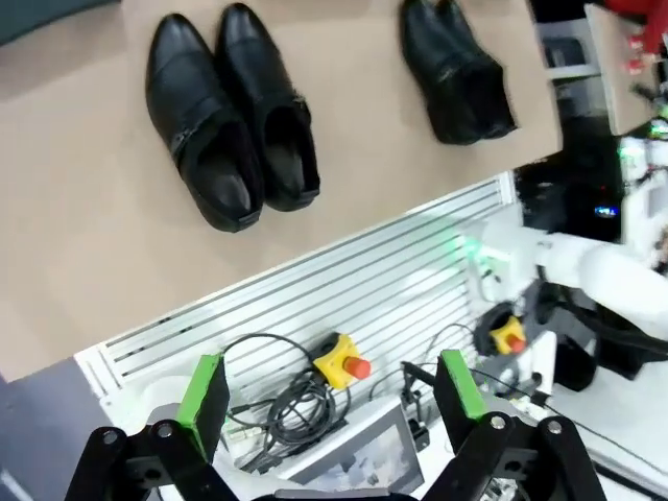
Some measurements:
Can you tell if the surface at column 275, row 197 is closer to the camera than the surface at column 62, row 466? yes
Which one is more distant from the lens: the surface at column 629, row 285 or the surface at column 324, row 397? the surface at column 324, row 397
Tell me how far into the scene the surface at column 545, row 340 sits, measured from the camera. A rough figure will do. 107 cm
Pick the nearer of the surface at column 634, row 424 and the surface at column 473, row 78. the surface at column 473, row 78
